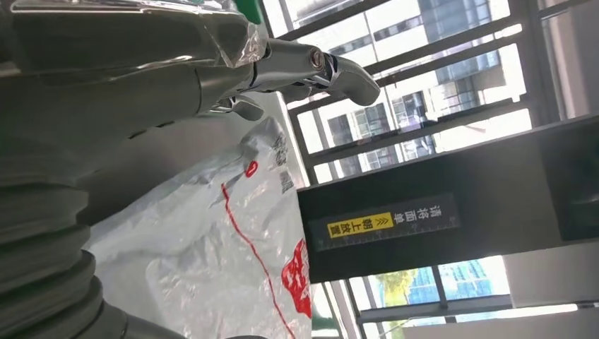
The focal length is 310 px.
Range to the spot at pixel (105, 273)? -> 18.7 centimetres
